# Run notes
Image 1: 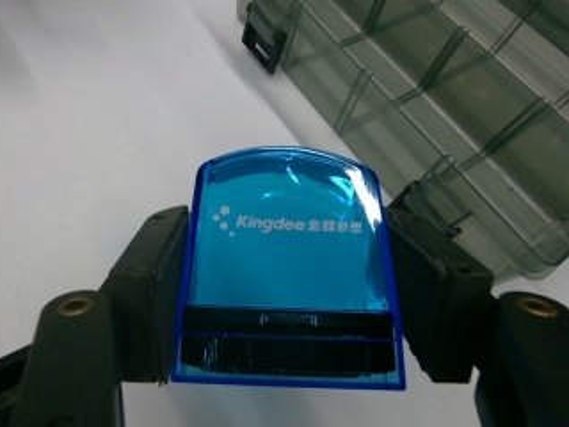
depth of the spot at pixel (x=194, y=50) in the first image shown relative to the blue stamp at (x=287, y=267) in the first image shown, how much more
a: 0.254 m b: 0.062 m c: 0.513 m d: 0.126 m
d: 0.126 m

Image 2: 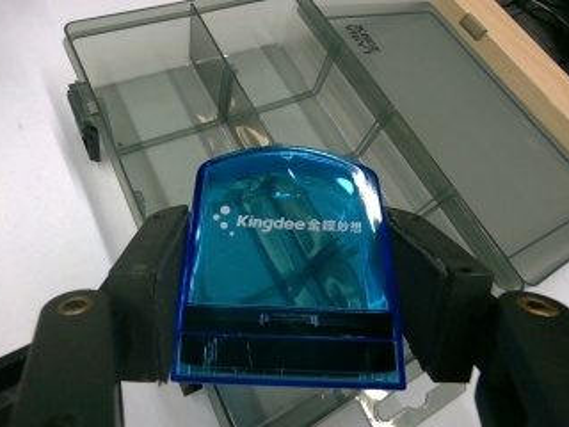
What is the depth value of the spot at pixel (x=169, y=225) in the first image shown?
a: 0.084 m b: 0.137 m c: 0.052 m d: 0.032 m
a: 0.084 m

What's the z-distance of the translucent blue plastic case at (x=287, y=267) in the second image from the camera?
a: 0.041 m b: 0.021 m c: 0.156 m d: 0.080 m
d: 0.080 m

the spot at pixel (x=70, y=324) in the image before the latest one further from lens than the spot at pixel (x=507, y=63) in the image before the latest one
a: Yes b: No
b: No

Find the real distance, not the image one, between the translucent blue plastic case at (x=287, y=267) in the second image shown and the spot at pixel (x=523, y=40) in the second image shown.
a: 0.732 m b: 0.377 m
b: 0.377 m

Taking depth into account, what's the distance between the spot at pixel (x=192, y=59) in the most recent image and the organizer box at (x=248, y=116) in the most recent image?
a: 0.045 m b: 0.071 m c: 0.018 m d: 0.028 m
b: 0.071 m

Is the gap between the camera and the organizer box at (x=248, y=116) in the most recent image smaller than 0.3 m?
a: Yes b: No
a: Yes

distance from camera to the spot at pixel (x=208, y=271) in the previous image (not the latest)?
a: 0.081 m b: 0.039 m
a: 0.081 m

